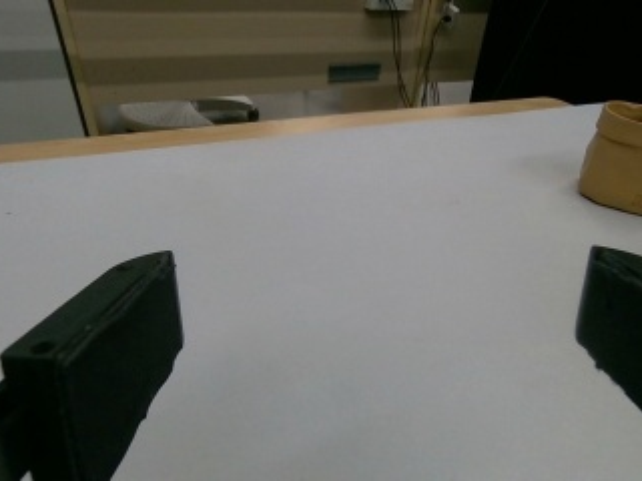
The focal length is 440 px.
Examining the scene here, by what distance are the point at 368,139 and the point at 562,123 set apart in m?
0.28

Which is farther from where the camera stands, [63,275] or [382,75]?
[382,75]

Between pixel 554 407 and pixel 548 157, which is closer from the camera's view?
pixel 554 407

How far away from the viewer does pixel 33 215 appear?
0.32 meters

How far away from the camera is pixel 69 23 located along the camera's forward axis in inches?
45.95

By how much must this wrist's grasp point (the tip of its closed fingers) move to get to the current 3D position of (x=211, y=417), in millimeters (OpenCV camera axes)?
(-61, 71, 81)

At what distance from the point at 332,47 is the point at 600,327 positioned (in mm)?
1544

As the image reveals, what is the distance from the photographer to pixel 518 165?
43.5 cm

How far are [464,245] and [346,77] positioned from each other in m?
1.38

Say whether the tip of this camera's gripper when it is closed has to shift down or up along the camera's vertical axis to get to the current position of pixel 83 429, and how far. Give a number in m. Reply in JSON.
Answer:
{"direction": "down", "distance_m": 0.019}

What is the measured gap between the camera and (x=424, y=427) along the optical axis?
0.19m

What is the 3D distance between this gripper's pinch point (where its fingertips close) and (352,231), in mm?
210

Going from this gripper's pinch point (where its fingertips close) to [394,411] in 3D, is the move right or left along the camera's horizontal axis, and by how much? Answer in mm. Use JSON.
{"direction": "right", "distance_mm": 21}

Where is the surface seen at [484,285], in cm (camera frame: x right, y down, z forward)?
(10.6, 2.9, 27.8)

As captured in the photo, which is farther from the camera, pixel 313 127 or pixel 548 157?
pixel 313 127

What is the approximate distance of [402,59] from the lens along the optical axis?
1.57 meters

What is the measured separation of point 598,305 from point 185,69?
4.763ft

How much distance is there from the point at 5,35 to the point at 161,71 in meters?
0.38

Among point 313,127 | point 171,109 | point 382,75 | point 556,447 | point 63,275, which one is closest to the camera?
point 556,447

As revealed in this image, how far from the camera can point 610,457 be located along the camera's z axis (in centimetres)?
18.6

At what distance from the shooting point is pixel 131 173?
1.228 feet

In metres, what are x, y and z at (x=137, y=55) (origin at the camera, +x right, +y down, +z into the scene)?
(-0.532, -0.539, 1.273)

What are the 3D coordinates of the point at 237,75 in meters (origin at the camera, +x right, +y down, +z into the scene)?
(-0.270, -0.539, 1.423)

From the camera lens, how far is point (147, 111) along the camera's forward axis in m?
1.83

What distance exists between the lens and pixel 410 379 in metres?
0.21

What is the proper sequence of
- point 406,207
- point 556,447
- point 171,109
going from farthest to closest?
1. point 171,109
2. point 406,207
3. point 556,447

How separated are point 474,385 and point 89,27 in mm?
1365
